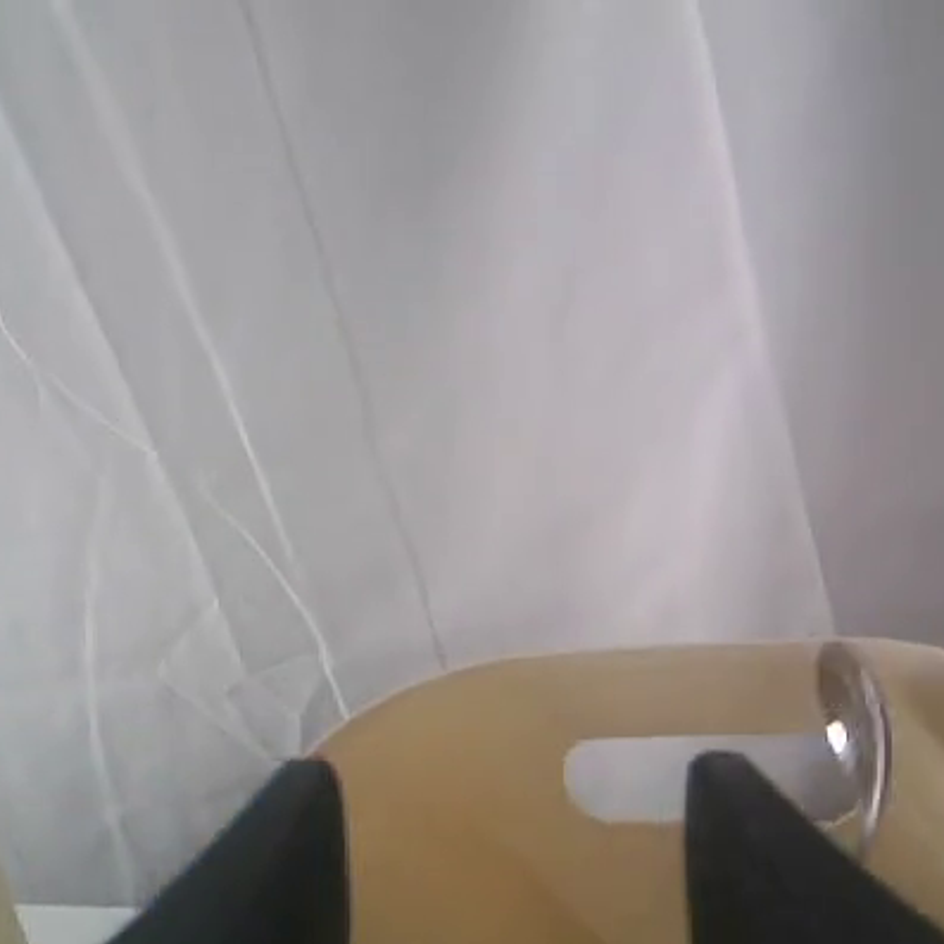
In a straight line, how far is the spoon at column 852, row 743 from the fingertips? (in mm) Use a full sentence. The distance separating the spoon at column 852, row 743 from the fingertips is 167 mm.
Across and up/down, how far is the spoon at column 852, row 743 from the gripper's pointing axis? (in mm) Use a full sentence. To center the spoon at column 852, row 743 on the tool axis, the gripper moves 80 mm right and 67 mm down.
